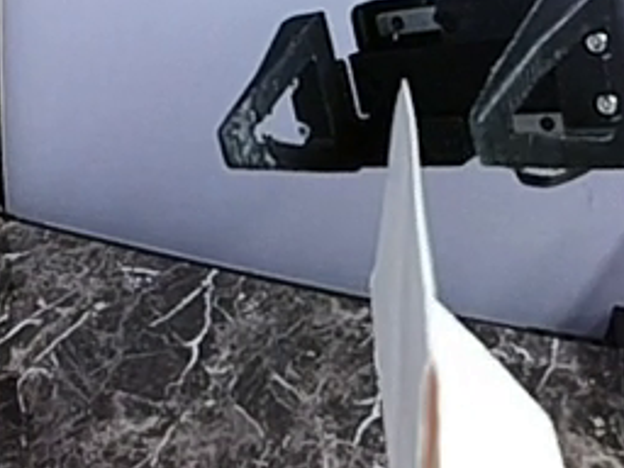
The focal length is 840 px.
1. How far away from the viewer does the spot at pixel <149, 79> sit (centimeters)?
85.4 centimeters
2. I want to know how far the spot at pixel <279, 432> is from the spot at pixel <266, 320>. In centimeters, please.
15.3 centimeters
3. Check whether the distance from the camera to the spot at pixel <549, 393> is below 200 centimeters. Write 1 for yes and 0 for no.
1
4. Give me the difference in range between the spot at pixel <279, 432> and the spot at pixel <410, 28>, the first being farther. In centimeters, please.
32.2 centimeters
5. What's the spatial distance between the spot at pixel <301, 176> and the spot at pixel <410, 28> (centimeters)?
54.0 centimeters
